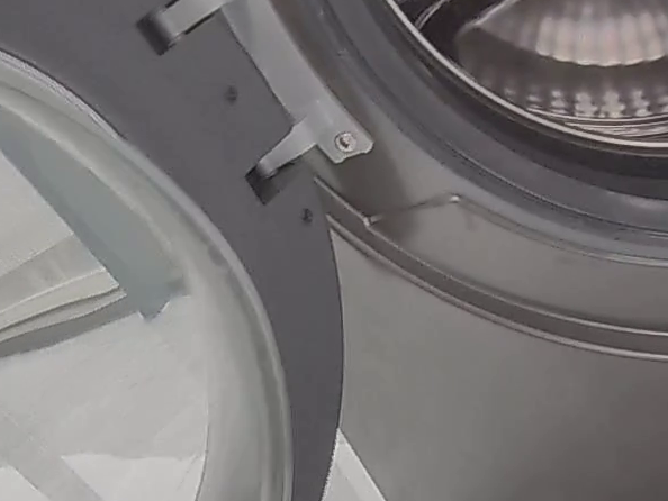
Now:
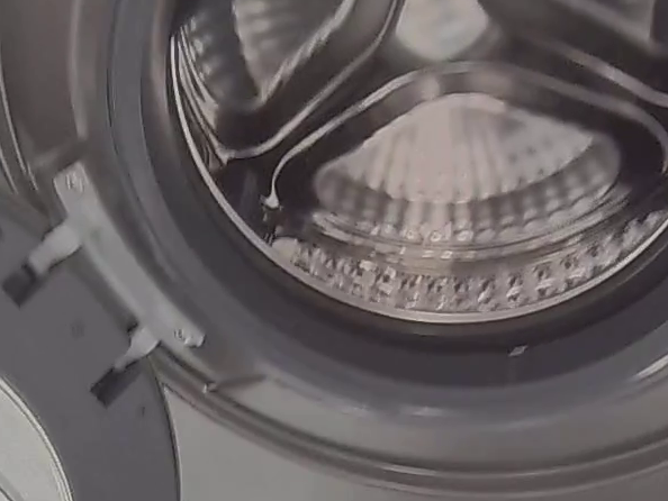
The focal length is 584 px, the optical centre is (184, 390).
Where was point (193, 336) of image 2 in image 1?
[358, 143]
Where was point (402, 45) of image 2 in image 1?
out of view
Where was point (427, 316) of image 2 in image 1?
[629, 143]
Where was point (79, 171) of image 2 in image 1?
out of view
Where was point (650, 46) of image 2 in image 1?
out of view
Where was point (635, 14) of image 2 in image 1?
out of view
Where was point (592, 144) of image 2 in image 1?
out of view
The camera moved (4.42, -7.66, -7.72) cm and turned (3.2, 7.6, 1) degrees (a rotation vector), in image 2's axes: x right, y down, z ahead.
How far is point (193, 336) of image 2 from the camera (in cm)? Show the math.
Same point in image 1: (358, 143)
Lens distortion: too large to triangulate
Depth ~ 36.6 cm
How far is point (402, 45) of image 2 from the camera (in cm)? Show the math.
Same point in image 1: out of view, so can't triangulate
Depth ~ 43.5 cm
